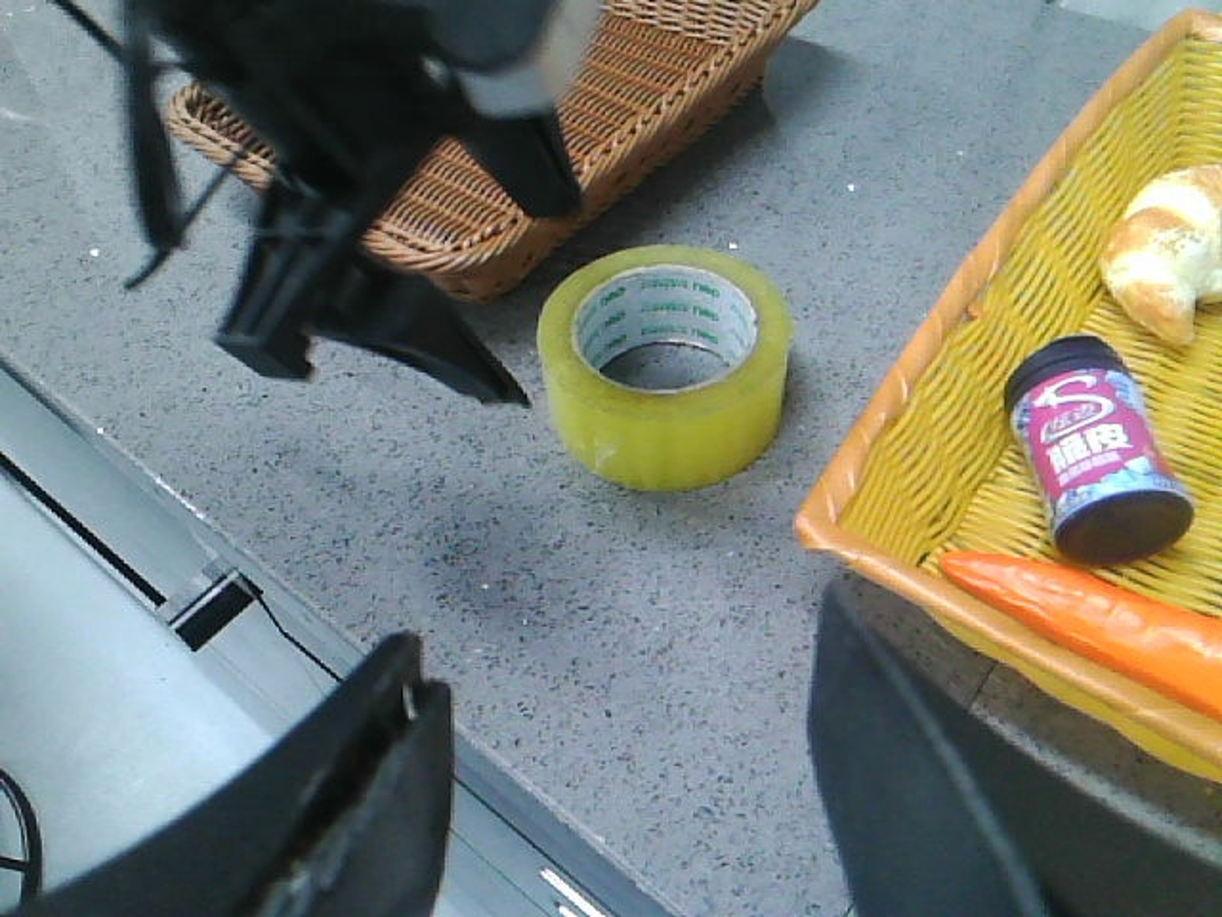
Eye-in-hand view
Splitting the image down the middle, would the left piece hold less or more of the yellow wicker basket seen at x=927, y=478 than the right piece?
less
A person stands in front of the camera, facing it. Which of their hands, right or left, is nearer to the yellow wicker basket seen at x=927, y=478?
left
